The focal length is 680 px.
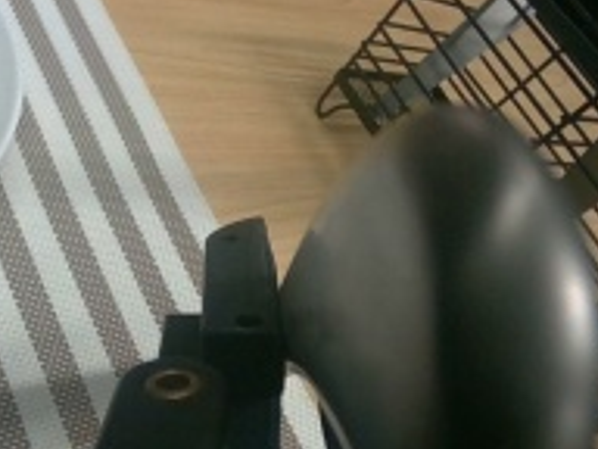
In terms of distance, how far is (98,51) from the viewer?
0.980ft

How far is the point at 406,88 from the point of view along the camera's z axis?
35.5cm

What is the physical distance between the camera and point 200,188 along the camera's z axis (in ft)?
0.93

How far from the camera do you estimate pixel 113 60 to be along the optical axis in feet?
0.98

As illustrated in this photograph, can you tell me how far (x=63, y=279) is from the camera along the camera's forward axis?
220 mm

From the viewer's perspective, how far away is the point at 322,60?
408 millimetres

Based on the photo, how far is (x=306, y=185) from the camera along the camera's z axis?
327mm

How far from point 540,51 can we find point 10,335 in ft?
1.85

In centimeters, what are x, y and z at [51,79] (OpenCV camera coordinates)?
(-10.2, -6.0, 27.1)

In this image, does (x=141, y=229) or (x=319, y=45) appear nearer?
(x=141, y=229)

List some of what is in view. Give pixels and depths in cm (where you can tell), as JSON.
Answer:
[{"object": "striped placemat", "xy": [38, 335], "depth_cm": 20.4}, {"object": "spoon", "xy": [446, 350]}]

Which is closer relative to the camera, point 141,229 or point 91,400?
point 91,400

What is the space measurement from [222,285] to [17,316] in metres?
0.13

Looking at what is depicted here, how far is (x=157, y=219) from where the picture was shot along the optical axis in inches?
10.24

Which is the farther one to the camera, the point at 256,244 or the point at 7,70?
the point at 7,70

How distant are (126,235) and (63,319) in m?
0.05

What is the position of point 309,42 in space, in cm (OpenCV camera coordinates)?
(0.5, -10.9, 41.3)

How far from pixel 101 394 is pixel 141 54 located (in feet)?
0.57
